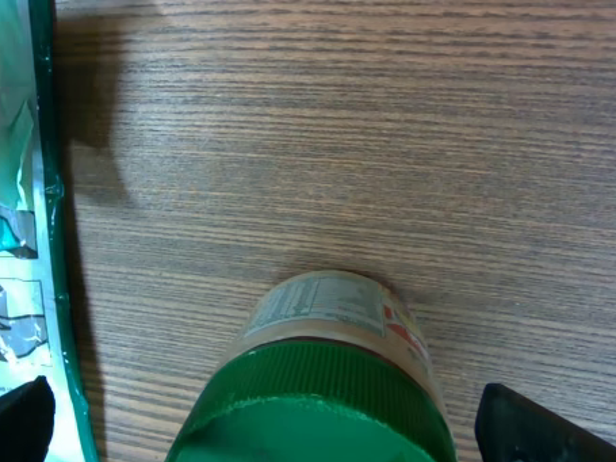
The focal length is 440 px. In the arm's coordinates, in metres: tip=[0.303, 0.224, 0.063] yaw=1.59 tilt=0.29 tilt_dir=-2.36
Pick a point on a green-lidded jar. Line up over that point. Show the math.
Green-lidded jar: at (318, 415)
Spot straight below the gripper: (264, 404)
Gap right in the image ≈ 0.012 m
Gap up in the image ≈ 0.006 m, ignoring height (the point only appears below the landing spot because of the viewpoint)
Image right, in the arm's axes = (cos(yaw), sin(yaw)) = (cos(1.59), sin(1.59)) = (-0.019, 1.000)
Image up, in the arm's axes = (-sin(yaw), cos(yaw)) = (-1.000, -0.019)
Move = gap right * image right + gap up * image up = 0.012 * (-0.019, 1.000) + 0.006 * (-1.000, -0.019) = (-0.006, 0.012) m
Target = tip + move = (0.303, 0.224) + (-0.006, 0.012) = (0.297, 0.236) m
Length of the move = sqrt((-0.006)^2 + 0.012^2) = 0.013 m
Lined up before the move (within 0.02 m)? 0.013 < 0.02, so yes
